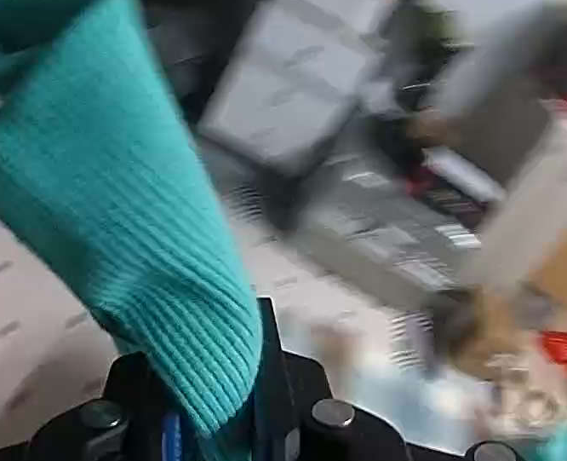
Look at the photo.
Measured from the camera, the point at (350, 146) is 51 inches away.
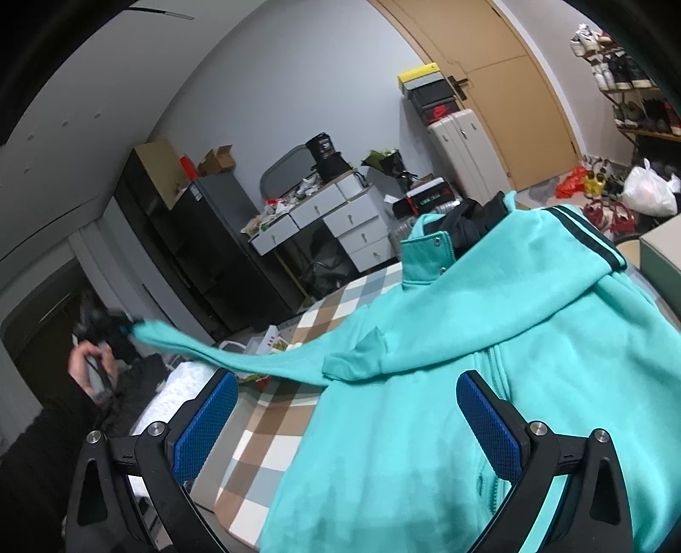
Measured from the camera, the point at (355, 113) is 58 inches away.
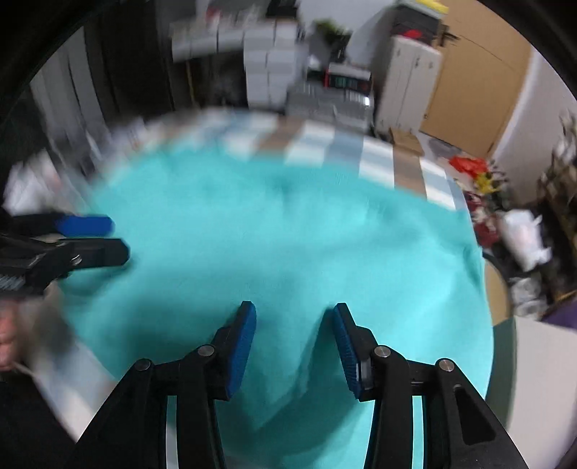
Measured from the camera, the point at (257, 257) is 6 inches away.
